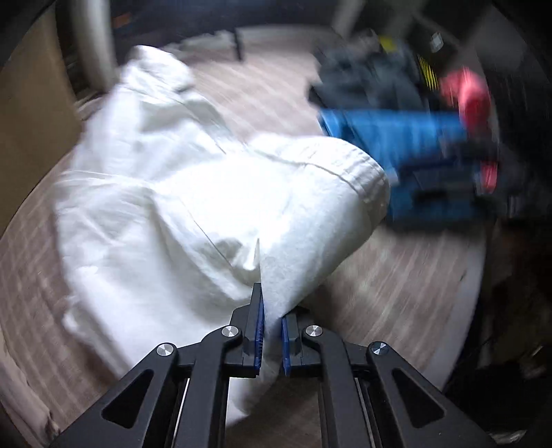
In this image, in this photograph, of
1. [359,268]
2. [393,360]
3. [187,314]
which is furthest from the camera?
[359,268]

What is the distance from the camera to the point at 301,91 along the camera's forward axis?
0.963ft

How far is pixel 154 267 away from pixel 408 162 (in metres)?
0.28

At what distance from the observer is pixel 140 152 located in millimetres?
197

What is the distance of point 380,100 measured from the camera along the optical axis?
0.832 feet

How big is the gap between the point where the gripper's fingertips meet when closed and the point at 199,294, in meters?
0.07

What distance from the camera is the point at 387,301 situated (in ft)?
0.69

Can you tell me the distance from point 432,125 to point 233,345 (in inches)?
12.13

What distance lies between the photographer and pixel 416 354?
0.19 meters

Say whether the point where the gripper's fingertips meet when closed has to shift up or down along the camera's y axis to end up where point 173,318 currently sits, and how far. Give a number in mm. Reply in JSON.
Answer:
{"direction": "down", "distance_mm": 39}

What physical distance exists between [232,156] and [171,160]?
6.9 centimetres

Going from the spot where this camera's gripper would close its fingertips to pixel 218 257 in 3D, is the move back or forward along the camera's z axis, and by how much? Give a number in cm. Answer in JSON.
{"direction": "forward", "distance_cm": 3.8}

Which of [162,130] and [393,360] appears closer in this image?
[393,360]

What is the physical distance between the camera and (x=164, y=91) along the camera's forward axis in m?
0.23

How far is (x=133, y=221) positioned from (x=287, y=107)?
252mm

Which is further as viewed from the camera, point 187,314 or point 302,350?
point 187,314

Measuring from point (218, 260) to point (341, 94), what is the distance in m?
0.30

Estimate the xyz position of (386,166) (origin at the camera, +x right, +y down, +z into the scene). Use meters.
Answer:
(0.129, -0.073, 0.210)

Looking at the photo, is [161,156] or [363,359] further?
[161,156]

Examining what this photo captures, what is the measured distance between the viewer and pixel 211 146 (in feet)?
0.73

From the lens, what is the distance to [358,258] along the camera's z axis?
0.23 m

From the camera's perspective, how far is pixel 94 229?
0.16 m

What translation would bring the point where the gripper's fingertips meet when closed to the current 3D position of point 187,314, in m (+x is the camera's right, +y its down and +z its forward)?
(-0.072, 0.036, 0.028)

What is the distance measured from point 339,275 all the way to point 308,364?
0.16 meters

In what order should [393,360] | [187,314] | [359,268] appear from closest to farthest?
[393,360], [187,314], [359,268]

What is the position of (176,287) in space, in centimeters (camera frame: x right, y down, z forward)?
(-8.2, 4.9, 16.5)

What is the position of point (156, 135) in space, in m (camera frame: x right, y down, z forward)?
(-0.141, -0.114, 0.210)
